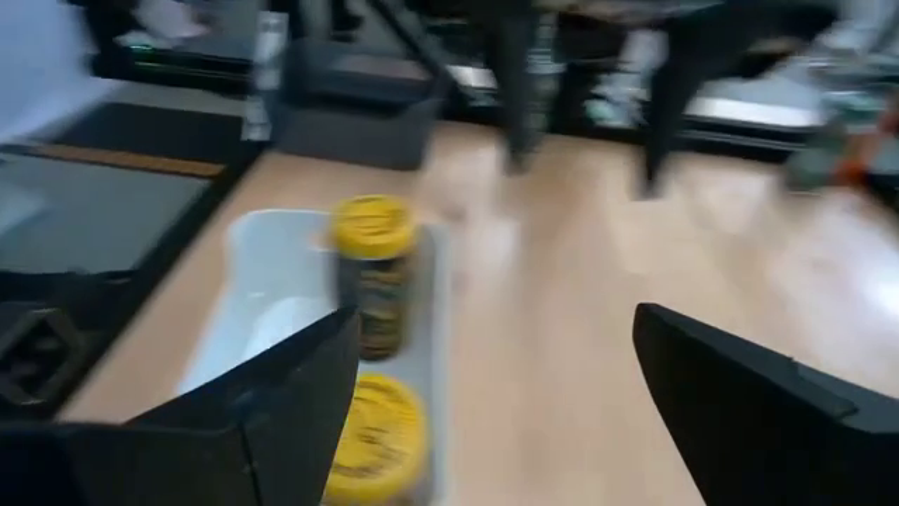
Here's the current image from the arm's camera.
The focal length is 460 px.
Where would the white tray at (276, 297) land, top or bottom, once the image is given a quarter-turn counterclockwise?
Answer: bottom
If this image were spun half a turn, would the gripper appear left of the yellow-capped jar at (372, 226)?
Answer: yes
